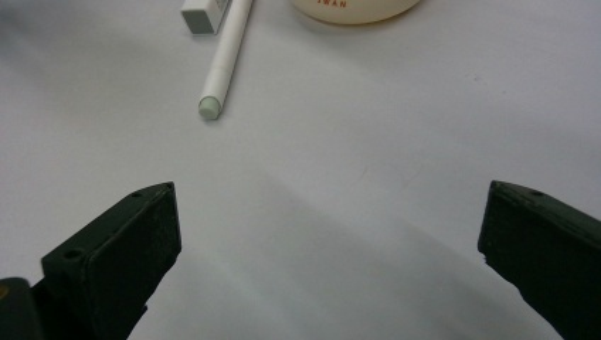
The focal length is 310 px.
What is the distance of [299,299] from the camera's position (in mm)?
116

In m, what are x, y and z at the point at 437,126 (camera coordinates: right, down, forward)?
(0.067, -0.021, 0.148)

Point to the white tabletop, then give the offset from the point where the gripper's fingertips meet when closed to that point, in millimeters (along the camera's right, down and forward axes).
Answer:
[369, 142], offset (25, -22, 36)

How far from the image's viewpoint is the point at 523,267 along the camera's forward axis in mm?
74

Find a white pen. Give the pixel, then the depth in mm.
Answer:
[226, 60], 179 mm

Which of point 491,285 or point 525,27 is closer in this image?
point 491,285

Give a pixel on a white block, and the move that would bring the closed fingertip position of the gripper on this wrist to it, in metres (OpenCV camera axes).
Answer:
(206,16), offset (-0.069, -0.108, 0.085)

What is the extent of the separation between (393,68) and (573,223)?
127 mm

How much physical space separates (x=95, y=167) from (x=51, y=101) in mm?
74

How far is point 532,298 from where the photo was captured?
73mm

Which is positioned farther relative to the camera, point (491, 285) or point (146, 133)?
point (146, 133)

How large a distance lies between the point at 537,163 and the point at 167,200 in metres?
0.147

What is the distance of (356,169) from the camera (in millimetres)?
142

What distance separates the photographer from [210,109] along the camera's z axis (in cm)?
16.2

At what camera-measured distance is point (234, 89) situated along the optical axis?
0.179 meters

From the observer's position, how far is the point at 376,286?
0.378 feet

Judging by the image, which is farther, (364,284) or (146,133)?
(146,133)

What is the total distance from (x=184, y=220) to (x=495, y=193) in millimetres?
121

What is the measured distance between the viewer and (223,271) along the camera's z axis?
0.126 metres

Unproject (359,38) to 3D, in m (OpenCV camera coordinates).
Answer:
(0.037, -0.081, 0.188)
